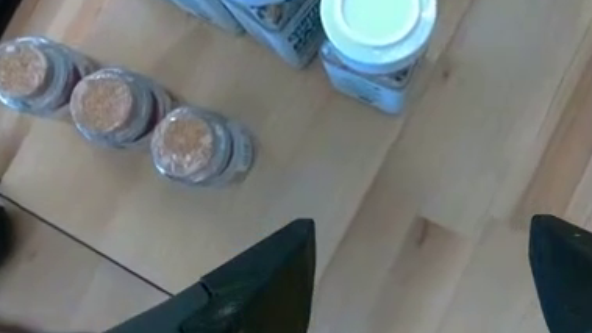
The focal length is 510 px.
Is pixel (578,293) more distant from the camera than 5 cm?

Yes.

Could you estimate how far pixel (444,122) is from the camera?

33 cm.

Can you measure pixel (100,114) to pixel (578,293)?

23 cm.

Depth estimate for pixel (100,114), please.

26 cm.

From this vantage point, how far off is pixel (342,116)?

30 cm.

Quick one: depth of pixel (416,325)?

33 cm.

